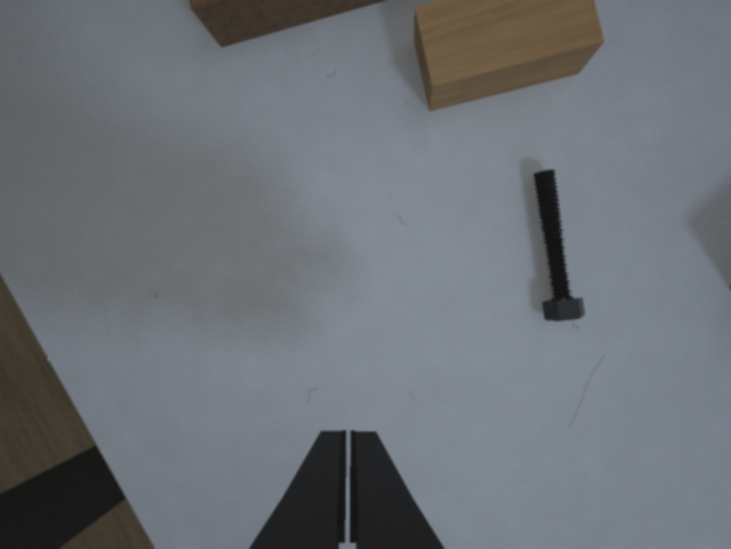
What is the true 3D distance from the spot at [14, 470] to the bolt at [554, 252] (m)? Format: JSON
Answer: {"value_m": 1.373}
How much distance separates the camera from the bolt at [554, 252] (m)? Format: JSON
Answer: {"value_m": 0.176}
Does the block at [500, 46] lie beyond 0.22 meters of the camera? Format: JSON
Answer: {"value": false}
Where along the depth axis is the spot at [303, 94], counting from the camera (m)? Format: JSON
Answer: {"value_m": 0.195}
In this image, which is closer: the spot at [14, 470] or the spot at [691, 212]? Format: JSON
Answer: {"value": "spot at [691, 212]"}
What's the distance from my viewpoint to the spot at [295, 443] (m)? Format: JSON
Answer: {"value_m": 0.191}
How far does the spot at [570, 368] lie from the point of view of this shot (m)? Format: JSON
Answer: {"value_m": 0.183}
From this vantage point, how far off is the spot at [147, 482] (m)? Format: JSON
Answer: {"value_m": 0.196}
